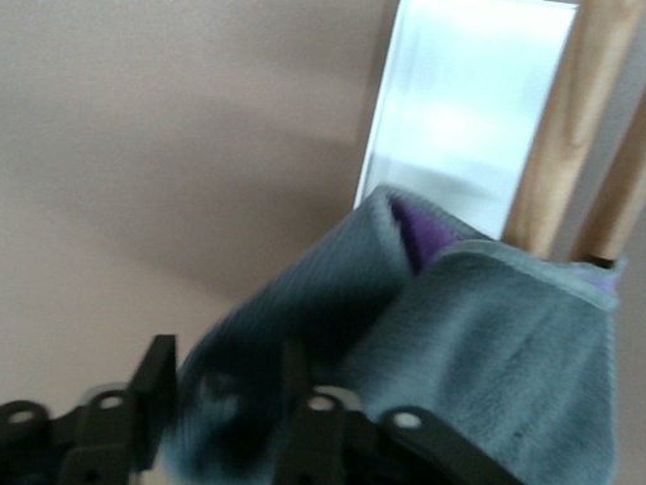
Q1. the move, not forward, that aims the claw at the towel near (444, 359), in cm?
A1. right: 6.7 cm, then up: 1.5 cm

